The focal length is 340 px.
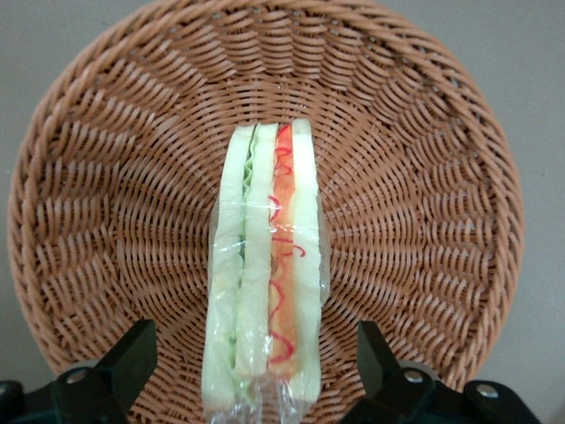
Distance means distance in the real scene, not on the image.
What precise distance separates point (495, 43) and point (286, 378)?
0.25 meters

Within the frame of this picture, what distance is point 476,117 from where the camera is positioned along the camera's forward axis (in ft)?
0.60

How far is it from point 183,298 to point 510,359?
10.25 inches

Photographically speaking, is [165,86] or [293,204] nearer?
[293,204]

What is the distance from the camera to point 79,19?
0.732ft

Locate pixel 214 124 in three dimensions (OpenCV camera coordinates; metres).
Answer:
(-0.046, -0.061, 0.225)

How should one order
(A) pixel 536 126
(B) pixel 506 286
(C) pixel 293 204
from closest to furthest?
(C) pixel 293 204
(B) pixel 506 286
(A) pixel 536 126

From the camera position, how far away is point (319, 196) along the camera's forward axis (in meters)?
0.18

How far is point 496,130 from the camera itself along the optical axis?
7.25 inches

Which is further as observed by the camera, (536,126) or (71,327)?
(536,126)

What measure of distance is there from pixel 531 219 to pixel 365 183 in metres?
0.13

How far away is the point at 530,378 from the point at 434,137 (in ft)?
0.72

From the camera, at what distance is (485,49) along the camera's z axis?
0.764ft

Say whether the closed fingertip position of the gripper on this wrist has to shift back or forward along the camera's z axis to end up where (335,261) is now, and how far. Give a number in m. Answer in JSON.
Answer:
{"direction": "forward", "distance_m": 0.079}

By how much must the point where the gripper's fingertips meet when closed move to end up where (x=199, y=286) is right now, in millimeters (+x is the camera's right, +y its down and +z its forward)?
(-49, -3, 79)

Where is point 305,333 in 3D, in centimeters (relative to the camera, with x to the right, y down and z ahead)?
(0.9, 4.8, 14.1)

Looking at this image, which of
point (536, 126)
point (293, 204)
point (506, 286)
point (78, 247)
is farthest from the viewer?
point (536, 126)

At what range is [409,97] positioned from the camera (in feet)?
0.65

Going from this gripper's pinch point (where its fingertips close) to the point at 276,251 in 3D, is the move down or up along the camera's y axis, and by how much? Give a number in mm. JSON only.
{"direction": "up", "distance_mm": 37}

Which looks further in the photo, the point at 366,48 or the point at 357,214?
the point at 357,214

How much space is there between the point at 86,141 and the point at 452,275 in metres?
0.24

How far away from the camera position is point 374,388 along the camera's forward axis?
11.8 cm

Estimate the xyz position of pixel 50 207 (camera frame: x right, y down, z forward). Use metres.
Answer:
(-0.138, -0.006, 0.200)

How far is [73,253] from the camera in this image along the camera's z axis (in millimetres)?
217

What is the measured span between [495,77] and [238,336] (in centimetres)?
24.1

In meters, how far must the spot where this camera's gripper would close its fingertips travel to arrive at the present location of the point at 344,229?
0.10

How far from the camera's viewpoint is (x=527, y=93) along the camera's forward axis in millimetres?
238
